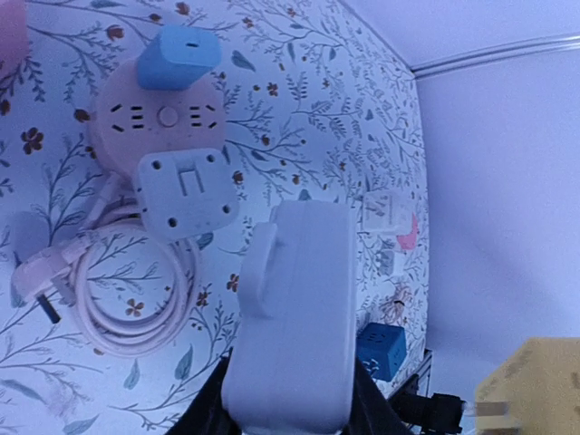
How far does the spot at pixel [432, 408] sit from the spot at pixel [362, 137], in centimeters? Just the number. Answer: 50.3
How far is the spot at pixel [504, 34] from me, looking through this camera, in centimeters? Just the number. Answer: 50.1
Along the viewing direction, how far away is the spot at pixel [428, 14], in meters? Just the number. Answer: 0.492
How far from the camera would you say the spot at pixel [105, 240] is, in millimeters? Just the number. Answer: 184
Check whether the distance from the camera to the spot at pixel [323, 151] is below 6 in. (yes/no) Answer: no
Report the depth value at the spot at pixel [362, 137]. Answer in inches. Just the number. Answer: 17.5
